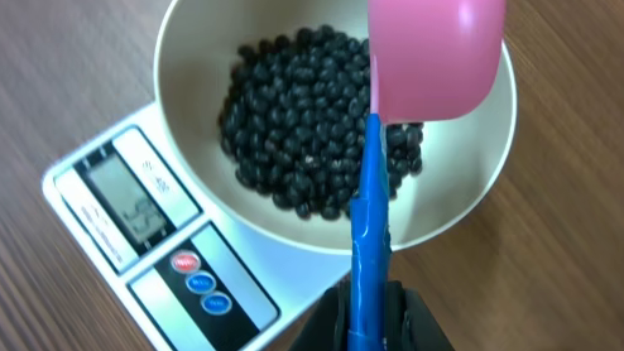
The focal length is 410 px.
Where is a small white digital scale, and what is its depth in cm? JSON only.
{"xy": [214, 285], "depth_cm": 22.5}
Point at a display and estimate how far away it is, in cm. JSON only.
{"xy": [140, 216], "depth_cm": 23.0}
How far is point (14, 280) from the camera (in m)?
0.223
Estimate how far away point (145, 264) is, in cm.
22.3
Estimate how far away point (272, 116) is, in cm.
22.2
